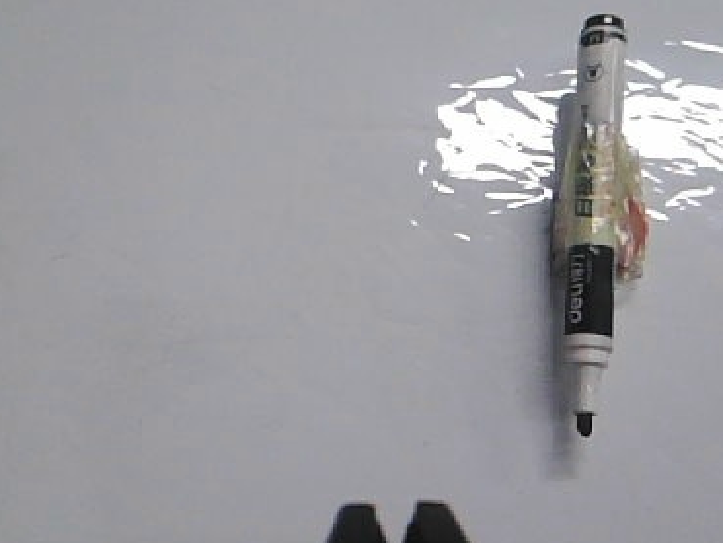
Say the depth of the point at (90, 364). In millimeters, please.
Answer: The point at (90, 364) sits about 305 mm away.
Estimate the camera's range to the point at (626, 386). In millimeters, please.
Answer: 298 mm.
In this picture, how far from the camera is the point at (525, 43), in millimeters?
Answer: 343 mm, roughly.
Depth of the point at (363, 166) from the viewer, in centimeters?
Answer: The point at (363, 166) sits about 32.8 cm away.
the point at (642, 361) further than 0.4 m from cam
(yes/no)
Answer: No.
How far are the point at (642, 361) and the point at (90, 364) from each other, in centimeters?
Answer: Approximately 17.4 cm.
